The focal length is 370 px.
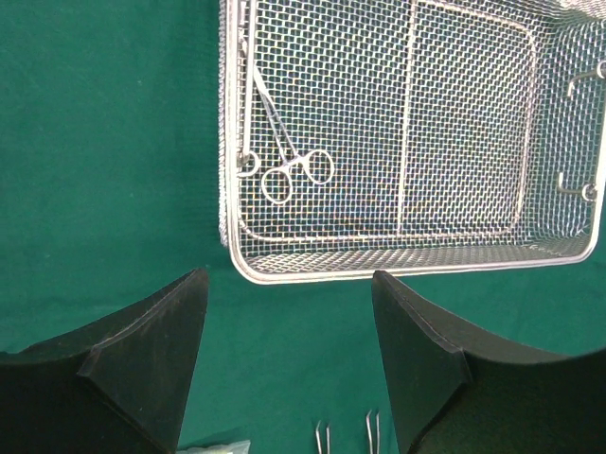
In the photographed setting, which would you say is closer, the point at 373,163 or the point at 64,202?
the point at 64,202

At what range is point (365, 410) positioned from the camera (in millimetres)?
362

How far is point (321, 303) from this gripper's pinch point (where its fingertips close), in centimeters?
18.5

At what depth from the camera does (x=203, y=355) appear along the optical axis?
29.4cm

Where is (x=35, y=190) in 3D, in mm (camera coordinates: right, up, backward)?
(-176, 27, -238)

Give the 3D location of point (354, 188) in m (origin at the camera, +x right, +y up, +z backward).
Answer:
(0.042, 0.037, -0.324)

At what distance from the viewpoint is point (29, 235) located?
24.0 cm

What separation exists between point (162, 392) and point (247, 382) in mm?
225

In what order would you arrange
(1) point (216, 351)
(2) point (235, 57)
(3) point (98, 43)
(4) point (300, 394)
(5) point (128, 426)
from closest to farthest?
(5) point (128, 426) → (2) point (235, 57) → (3) point (98, 43) → (1) point (216, 351) → (4) point (300, 394)

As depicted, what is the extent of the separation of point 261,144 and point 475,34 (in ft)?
0.780

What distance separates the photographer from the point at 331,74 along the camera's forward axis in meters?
0.302

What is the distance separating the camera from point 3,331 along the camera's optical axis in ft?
0.790

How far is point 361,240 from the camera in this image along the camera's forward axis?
0.332m

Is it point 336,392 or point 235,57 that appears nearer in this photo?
point 235,57

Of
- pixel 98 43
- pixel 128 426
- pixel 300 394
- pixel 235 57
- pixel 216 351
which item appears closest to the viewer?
pixel 128 426

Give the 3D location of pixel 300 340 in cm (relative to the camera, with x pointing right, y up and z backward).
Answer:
(-0.5, -9.6, -32.5)

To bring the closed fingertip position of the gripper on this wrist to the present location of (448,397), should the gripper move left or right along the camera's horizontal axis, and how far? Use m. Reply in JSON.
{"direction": "right", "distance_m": 0.034}

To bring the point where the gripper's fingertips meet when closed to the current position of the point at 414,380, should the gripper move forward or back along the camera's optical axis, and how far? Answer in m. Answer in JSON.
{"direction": "back", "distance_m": 0.056}

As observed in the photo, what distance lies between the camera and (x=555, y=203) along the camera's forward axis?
1.253 ft

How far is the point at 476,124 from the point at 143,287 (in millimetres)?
336

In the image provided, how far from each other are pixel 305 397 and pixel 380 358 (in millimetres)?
81

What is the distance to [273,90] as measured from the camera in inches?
11.24

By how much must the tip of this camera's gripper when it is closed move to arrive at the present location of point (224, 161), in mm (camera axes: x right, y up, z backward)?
(-41, 60, -70)

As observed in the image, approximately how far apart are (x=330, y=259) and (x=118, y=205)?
161 mm

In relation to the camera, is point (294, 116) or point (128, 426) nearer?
point (128, 426)

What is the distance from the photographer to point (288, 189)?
30.0 cm

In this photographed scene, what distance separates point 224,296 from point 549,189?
34.9 centimetres
